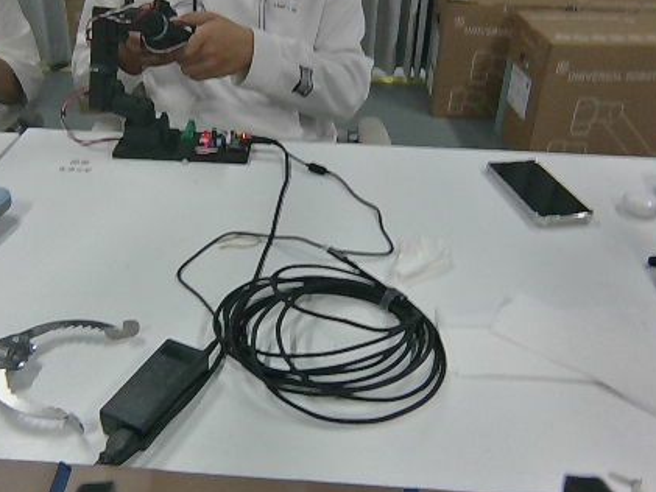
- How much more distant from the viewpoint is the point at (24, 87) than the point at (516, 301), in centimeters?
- 58.7 centimeters
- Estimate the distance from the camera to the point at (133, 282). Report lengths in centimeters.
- 79.4 centimeters
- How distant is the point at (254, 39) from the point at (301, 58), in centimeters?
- 14.1 centimeters
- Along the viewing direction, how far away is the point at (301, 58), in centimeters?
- 128.4 centimeters
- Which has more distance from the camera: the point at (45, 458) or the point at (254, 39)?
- the point at (254, 39)
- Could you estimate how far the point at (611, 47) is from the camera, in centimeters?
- 242.5 centimeters
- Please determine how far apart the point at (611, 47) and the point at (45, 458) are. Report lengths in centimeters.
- 232.3 centimeters
